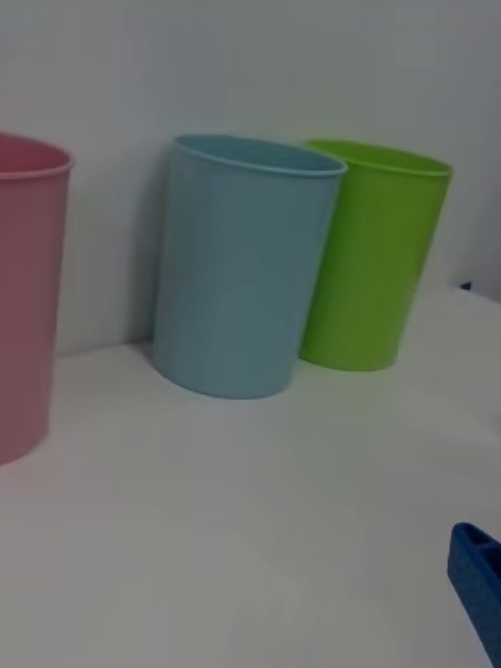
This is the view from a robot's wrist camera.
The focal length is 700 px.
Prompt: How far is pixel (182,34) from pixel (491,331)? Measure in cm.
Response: It's about 55.1 cm.

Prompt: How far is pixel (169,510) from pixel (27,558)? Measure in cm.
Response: It's about 10.5 cm.

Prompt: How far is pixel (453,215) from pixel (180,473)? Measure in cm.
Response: It's about 63.4 cm.

